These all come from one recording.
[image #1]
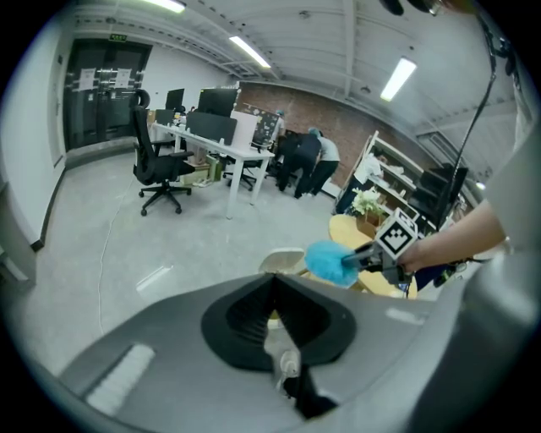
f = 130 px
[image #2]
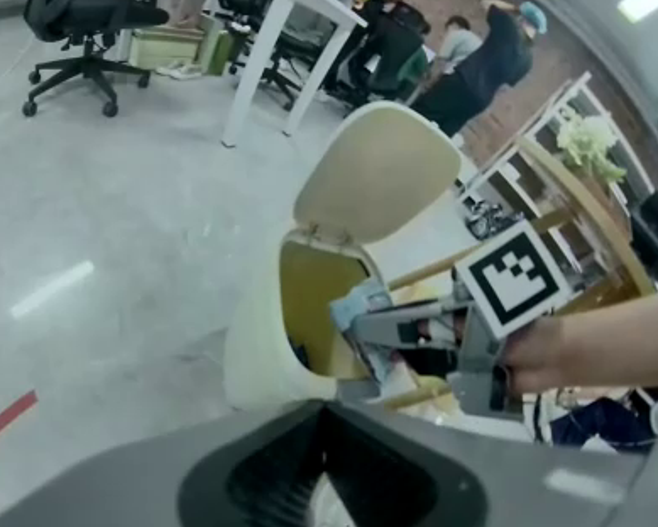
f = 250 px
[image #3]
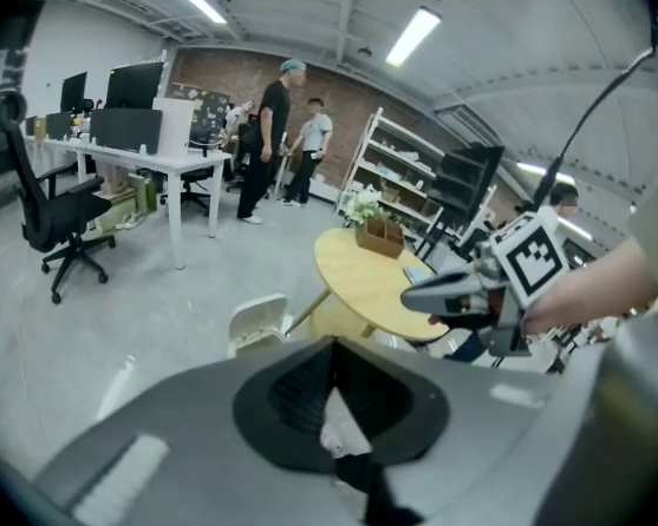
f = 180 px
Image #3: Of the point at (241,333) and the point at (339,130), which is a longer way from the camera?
the point at (339,130)
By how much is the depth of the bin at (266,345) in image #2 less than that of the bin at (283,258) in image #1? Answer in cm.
22.7 centimetres
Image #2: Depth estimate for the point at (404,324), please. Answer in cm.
22.1 centimetres
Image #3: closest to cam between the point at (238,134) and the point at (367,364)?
the point at (367,364)
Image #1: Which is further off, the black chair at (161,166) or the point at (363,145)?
the point at (363,145)
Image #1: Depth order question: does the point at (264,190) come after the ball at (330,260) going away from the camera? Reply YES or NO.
YES
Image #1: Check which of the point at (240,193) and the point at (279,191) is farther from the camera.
the point at (279,191)
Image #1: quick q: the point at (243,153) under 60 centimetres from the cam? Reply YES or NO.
NO
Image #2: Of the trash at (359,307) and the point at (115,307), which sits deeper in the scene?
the point at (115,307)
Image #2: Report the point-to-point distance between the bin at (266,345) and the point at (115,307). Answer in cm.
48.9 centimetres
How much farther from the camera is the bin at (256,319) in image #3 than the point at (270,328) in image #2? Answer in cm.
23.4 centimetres
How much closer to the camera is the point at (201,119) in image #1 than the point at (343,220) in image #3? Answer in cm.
214.1 centimetres
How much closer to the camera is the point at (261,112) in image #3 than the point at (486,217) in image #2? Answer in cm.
103.2 centimetres
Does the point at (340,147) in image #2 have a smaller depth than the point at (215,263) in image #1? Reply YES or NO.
YES
